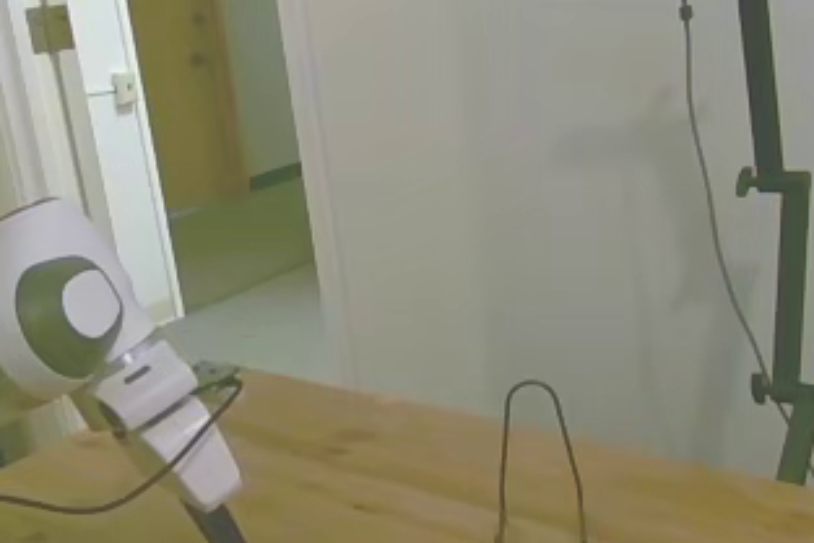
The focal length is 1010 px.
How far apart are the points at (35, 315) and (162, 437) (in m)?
0.13
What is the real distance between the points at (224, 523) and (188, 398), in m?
0.14
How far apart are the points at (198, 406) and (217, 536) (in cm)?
14.3
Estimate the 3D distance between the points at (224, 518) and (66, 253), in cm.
25.6
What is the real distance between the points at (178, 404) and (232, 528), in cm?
14.5
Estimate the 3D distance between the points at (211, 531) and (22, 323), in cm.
26.2
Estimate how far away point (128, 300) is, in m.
0.79
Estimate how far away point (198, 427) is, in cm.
74.0
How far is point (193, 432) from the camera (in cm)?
73.8
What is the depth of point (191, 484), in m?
0.73
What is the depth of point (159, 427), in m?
0.73
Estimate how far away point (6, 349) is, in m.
0.66
